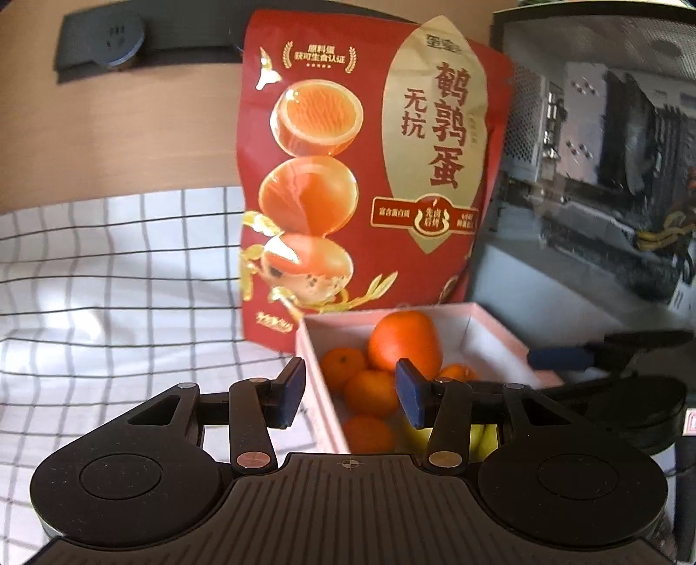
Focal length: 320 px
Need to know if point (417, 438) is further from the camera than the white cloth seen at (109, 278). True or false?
false
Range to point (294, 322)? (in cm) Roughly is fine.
32 centimeters
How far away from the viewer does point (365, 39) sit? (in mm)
229 millimeters
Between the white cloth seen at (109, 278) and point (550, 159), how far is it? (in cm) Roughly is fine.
51 centimeters
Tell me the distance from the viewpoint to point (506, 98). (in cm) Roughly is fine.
27 centimeters
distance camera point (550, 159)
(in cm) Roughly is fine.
30 centimeters
